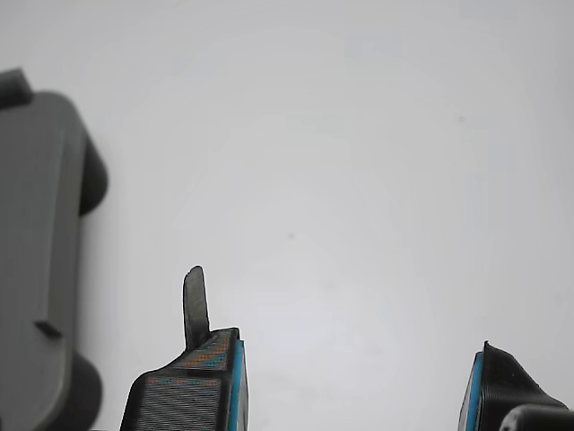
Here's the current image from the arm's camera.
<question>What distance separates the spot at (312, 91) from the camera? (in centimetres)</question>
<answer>35.0cm</answer>
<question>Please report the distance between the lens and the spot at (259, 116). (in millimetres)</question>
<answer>343mm</answer>
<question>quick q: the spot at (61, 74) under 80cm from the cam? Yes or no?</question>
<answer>yes</answer>
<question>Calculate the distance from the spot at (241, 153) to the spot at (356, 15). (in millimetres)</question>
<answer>127mm</answer>
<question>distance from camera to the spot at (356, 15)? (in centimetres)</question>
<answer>37.7cm</answer>
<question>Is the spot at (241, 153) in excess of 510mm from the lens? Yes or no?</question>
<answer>no</answer>
